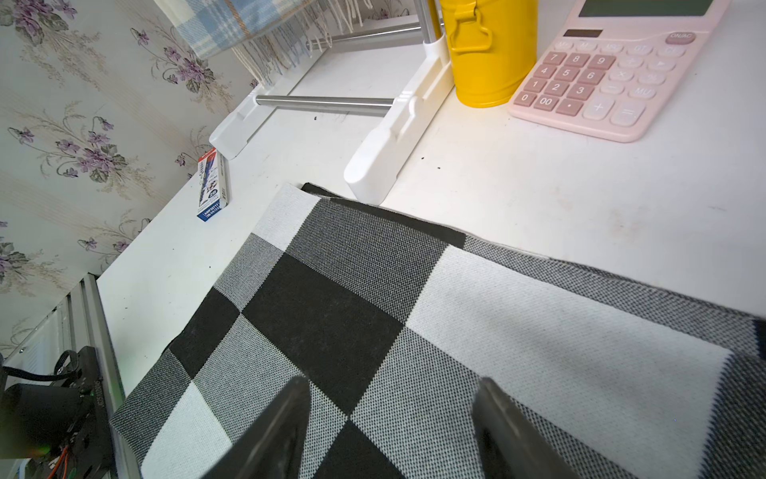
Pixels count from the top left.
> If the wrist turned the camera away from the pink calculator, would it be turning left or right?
Left
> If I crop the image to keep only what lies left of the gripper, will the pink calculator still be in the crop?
No
